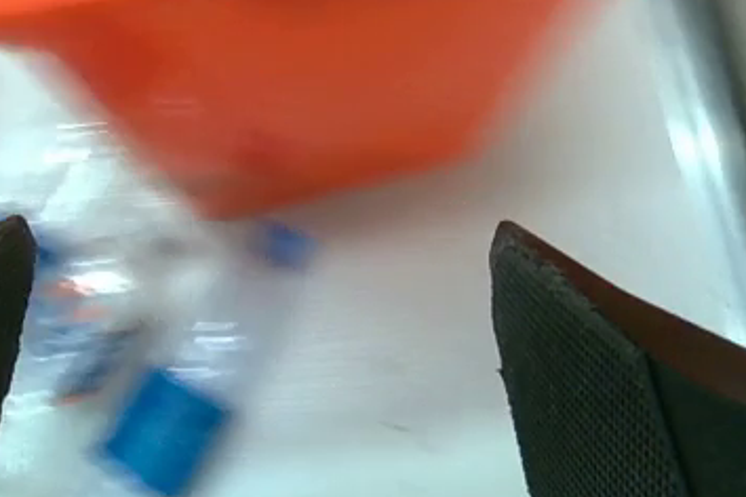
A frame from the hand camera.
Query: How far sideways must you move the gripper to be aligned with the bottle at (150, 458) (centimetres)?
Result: 8.1 cm left
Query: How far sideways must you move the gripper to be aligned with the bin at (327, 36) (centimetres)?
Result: 1.8 cm right
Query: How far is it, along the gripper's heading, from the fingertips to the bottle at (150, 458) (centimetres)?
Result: Around 8.7 cm
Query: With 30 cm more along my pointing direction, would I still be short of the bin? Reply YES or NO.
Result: NO
